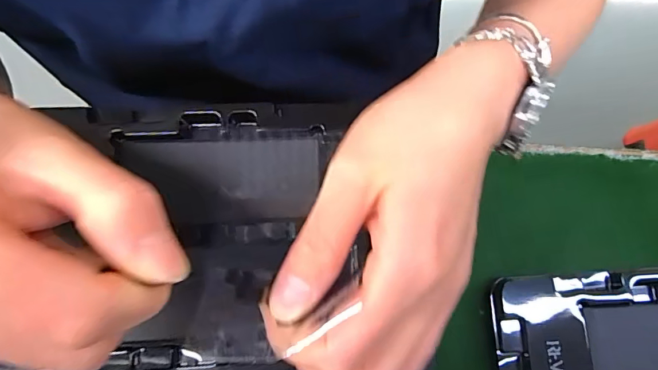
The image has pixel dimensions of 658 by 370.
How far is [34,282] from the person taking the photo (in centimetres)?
12.0

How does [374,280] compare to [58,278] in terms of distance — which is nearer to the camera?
[58,278]

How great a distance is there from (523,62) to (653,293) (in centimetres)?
18.4

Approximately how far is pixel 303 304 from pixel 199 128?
0.144 meters

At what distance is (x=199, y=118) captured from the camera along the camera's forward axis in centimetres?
26.3

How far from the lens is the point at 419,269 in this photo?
0.143 m

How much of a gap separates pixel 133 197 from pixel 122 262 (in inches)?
0.77

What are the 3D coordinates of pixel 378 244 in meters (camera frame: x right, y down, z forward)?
(0.018, 0.021, 0.152)

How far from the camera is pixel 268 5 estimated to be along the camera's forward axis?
21.8 centimetres

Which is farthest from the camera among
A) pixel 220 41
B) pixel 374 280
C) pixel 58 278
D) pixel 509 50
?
pixel 220 41

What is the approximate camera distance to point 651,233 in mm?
276

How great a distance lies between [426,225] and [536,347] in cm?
16.4

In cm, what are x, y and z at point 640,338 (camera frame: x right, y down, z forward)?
(19.4, 9.6, 24.2)

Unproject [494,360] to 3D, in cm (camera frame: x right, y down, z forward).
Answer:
(10.5, 11.1, 25.8)

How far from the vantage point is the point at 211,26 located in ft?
0.728

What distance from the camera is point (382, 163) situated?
0.510 ft

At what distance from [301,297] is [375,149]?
6.0 cm

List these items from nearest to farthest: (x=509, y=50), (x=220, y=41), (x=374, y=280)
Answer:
(x=374, y=280)
(x=509, y=50)
(x=220, y=41)

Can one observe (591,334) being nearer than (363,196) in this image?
No

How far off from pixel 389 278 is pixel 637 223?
240mm

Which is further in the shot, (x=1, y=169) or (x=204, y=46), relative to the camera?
(x=204, y=46)

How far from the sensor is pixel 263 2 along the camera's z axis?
21.7 centimetres

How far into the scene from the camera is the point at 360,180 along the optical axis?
0.157 m
